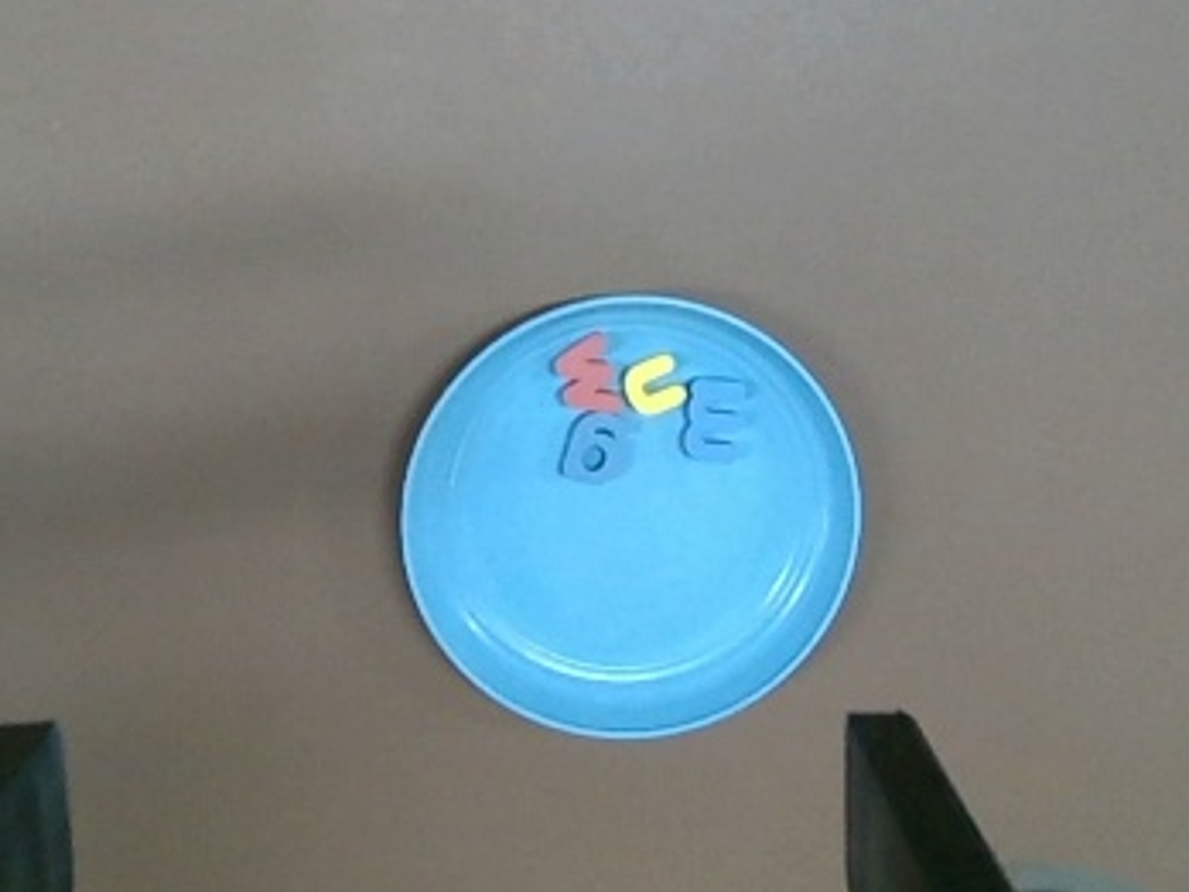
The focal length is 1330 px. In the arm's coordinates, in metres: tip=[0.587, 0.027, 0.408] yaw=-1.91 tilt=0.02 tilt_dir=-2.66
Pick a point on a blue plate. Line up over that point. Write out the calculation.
Blue plate: at (633, 473)
Where the gripper would land: (498, 269)
Error right in the picture ≈ 0.059 m
Error up in the picture ≈ -0.091 m
Picture right, in the arm's axes = (cos(yaw), sin(yaw)) = (cos(-1.91), sin(-1.91)) = (-0.333, -0.943)
Picture up, in the arm's axes = (-sin(yaw), cos(yaw)) = (0.943, -0.333)
Move = error right × picture right + error up × picture up = 0.059 × (-0.333, -0.943) + (-0.091) × (0.943, -0.333) = (-0.105, -0.025) m
Target = tip + move = (0.587, 0.027) + (-0.105, -0.025) = (0.482, 0.002) m
Distance to move = √((-0.105)² + (-0.025)²) = 0.108 m
Lined up to begin with (within 0.02 m)? 0.108 ≥ 0.02, so no
